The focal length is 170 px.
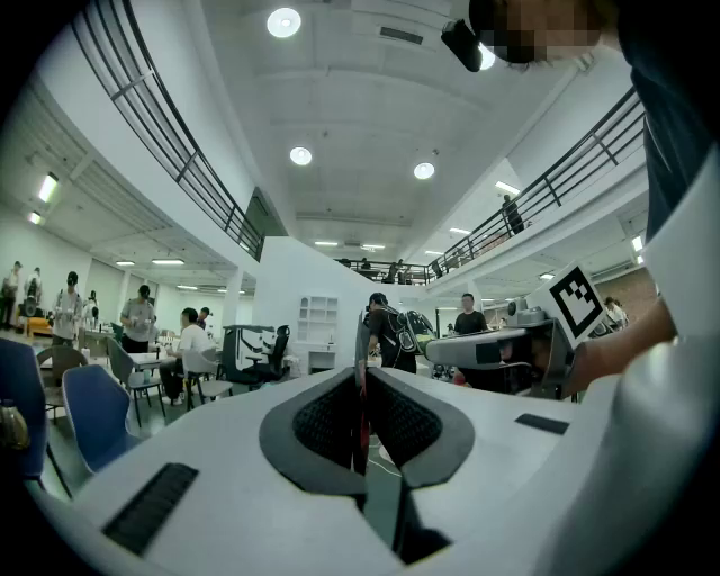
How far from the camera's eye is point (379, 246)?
10169 millimetres

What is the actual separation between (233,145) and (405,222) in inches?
284.21

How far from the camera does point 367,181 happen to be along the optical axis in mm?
5648

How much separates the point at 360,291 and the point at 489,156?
524.6cm

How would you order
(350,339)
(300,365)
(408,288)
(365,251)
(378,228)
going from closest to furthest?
(300,365)
(350,339)
(408,288)
(378,228)
(365,251)

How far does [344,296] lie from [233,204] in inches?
146.98

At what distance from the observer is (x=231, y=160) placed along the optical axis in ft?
9.549

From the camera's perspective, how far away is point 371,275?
7345 mm

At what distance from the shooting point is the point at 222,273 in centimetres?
406.2

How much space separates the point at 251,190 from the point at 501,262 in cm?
707.6

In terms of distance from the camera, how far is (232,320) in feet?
11.000

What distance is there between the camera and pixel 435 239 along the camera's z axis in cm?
840.8

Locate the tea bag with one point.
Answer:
[362, 345]

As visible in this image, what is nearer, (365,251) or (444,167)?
(444,167)

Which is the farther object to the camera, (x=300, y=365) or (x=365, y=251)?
(x=365, y=251)

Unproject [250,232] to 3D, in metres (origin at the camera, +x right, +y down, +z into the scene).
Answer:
(-3.233, -1.552, 4.401)

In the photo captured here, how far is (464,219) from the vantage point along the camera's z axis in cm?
661.2

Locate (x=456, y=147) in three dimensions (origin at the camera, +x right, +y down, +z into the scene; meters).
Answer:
(2.870, -4.105, 3.876)
